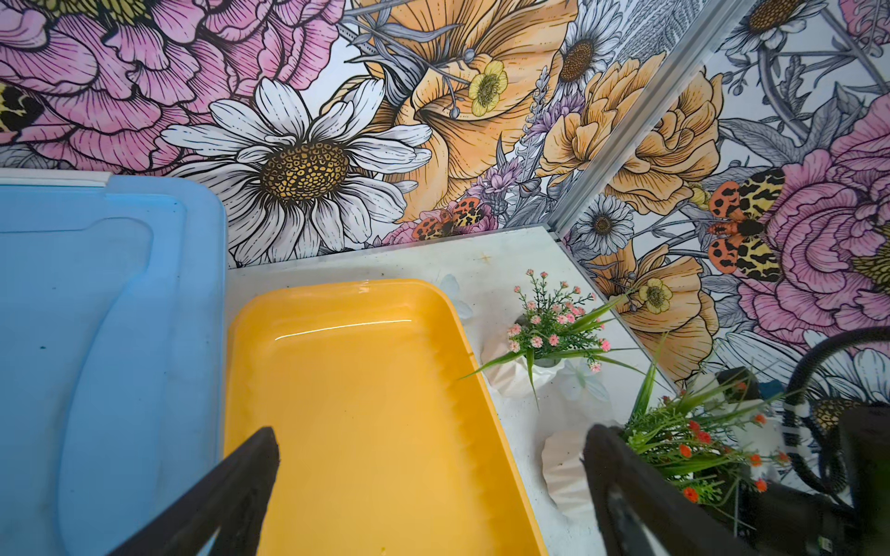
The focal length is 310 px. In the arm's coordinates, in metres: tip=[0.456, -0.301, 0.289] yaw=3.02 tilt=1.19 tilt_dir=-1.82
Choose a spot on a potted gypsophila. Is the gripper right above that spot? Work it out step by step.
Potted gypsophila: pixel (551, 334)
Going straight down, the gripper lands at: (348, 518)
Offset right in the image: about 0.183 m
Offset up in the image: about 0.147 m
Image right, in the arm's axes = (cos(yaw), sin(yaw)) = (cos(3.02), sin(3.02)) = (-0.993, 0.121)
Image up, in the arm's axes = (-sin(yaw), cos(yaw)) = (-0.121, -0.993)
Move = offset right * image right + offset up * image up = 0.183 * (-0.993, 0.121) + 0.147 * (-0.121, -0.993) = (-0.200, -0.124) m
Goal = tip + move = (0.456, -0.301) + (-0.200, -0.124) = (0.256, -0.425) m
Length of the move = sqrt((-0.200)^2 + (-0.124)^2) = 0.235 m
Lined up (within 0.02 m)? 0.235 >= 0.02, so no
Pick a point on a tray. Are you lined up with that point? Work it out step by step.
Tray: pixel (350, 360)
Going straight down, the gripper lands at: (348, 518)
Offset right in the image: about -0.023 m
Offset up in the image: about 0.147 m
Image right, in the arm's axes = (cos(yaw), sin(yaw)) = (cos(3.02), sin(3.02)) = (-0.993, 0.121)
Image up, in the arm's axes = (-sin(yaw), cos(yaw)) = (-0.121, -0.993)
Move = offset right * image right + offset up * image up = -0.023 * (-0.993, 0.121) + 0.147 * (-0.121, -0.993) = (0.005, -0.149) m
Goal = tip + move = (0.456, -0.301) + (0.005, -0.149) = (0.461, -0.450) m
Length of the move = sqrt(0.005^2 + (-0.149)^2) = 0.149 m
Lined up (within 0.02 m)? 0.149 >= 0.02, so no
